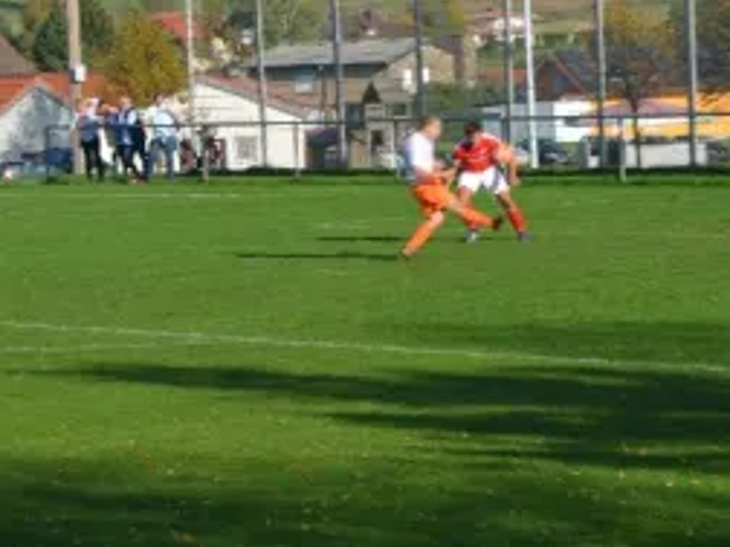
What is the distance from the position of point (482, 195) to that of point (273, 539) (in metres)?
26.3

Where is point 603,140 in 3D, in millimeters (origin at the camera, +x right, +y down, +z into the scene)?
(4519, -2525, 43382)

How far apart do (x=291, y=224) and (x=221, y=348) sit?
529 inches

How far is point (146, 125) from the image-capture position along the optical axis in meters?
46.7

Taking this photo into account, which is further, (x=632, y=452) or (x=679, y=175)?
(x=679, y=175)

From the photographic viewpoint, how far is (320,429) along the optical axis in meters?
14.5

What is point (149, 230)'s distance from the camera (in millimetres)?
32750

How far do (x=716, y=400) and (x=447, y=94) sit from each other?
48.0 metres

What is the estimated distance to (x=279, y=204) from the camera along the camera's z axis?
37.2 m

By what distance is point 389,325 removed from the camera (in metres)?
19.9

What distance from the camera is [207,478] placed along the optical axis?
1277cm

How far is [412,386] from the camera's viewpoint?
53.4 ft

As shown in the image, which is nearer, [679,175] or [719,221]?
[719,221]

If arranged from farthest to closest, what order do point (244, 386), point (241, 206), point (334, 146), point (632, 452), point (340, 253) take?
point (334, 146), point (241, 206), point (340, 253), point (244, 386), point (632, 452)

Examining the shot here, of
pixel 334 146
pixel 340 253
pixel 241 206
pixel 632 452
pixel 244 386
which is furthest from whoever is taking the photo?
pixel 334 146

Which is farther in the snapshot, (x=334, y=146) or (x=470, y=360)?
(x=334, y=146)

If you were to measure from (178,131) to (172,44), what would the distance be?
30.1 m

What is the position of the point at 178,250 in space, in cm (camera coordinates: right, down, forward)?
(-237, -29, 2890)

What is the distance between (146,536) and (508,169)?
16.9 meters

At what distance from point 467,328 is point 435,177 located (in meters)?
6.52

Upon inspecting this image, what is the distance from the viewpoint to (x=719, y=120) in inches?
1642

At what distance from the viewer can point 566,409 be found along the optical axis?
1467cm

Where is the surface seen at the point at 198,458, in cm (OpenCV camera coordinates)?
(-98, 109, 1353)
